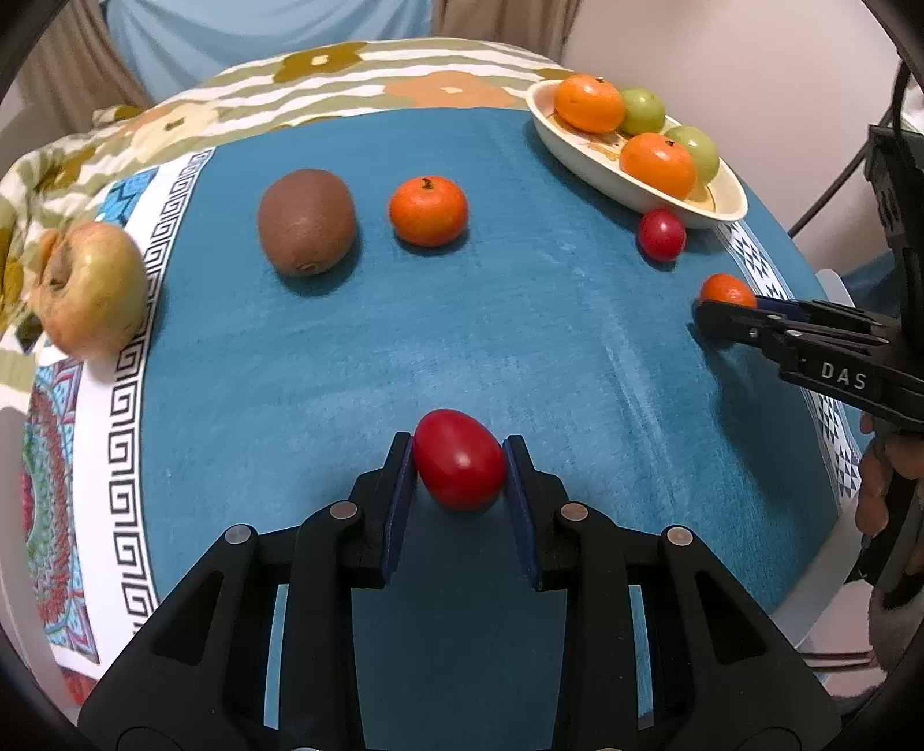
Input: With left and right reversed by mistake, which of the kiwi or the red tomato at column 457, row 454 would be picked as 'the one on the left'?
Output: The red tomato.
Input: If the robot grabbed at the view's centre and missed the blue cloth at column 280, row 389, which way should the next attempt move, right or left?
Output: Left.
Input: Is the red tomato at column 457, row 454's pixel column index in the image higher than the kiwi's?
Output: Yes.
Input: Does moving the blue cloth at column 280, row 389 to the image centre require decreasing its x-coordinate?
Output: No.
Input: In a top-to-bottom list of what's in the photo, would the red tomato at column 457, row 454 be placed ahead of the kiwi?
Output: No.
